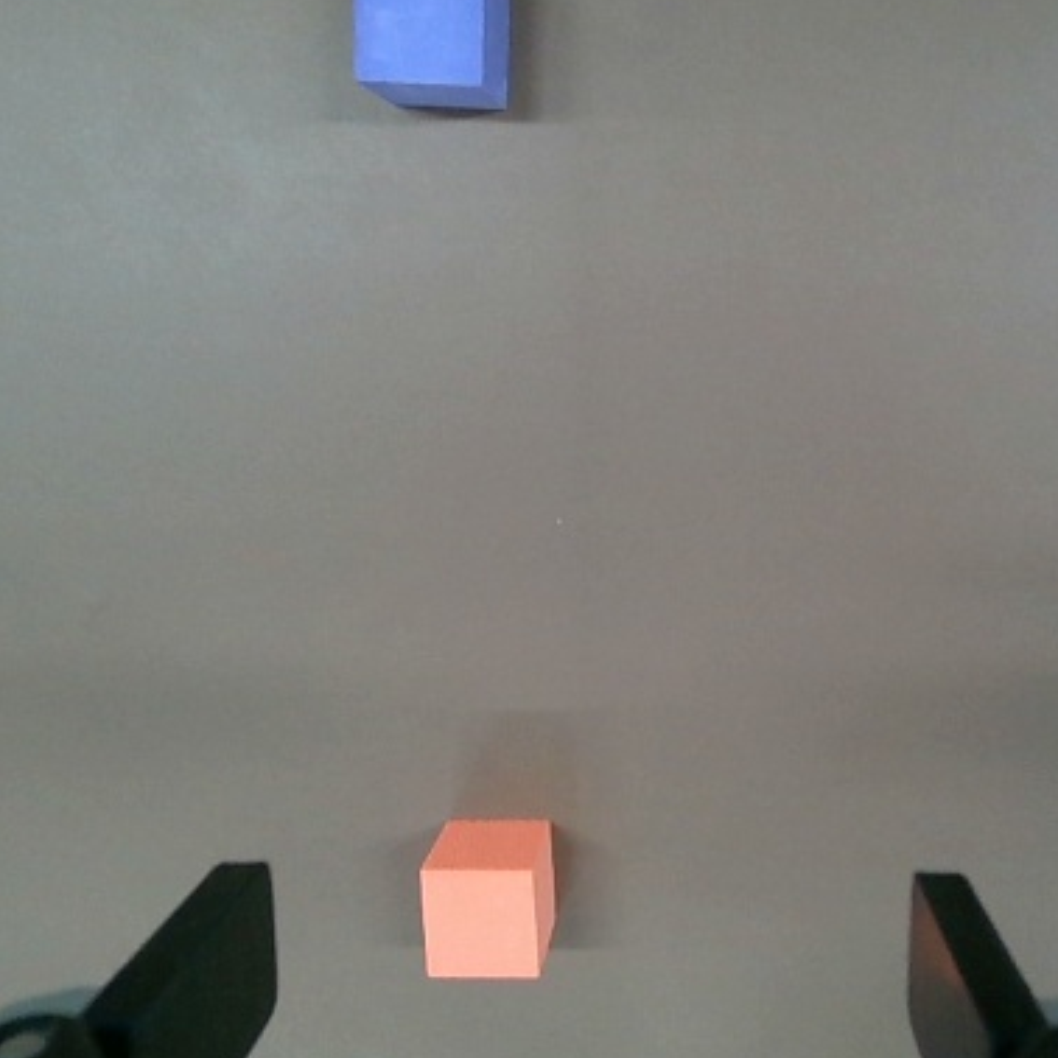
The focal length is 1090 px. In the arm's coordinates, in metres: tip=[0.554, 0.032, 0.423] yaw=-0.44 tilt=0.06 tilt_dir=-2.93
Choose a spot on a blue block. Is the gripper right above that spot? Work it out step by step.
Blue block: at (432, 4)
Going straight down, the gripper lands at: (680, 490)
Gap right in the picture: about -0.109 m
Gap up in the picture: about 0.235 m
Picture right, in the arm's axes = (cos(yaw), sin(yaw)) = (cos(-0.44), sin(-0.44)) = (0.905, -0.426)
Picture up, in the arm's axes = (-sin(yaw), cos(yaw)) = (0.426, 0.905)
Move = gap right * picture right + gap up * picture up = -0.109 * (0.905, -0.426) + 0.235 * (0.426, 0.905) = (0.001, 0.259) m
New position = tip + move = (0.554, 0.032) + (0.001, 0.259) = (0.555, 0.291) m
Length of the move = sqrt(0.001^2 + 0.259^2) = 0.259 m
Lined up (within 0.02 m)? 0.259 >= 0.02, so no
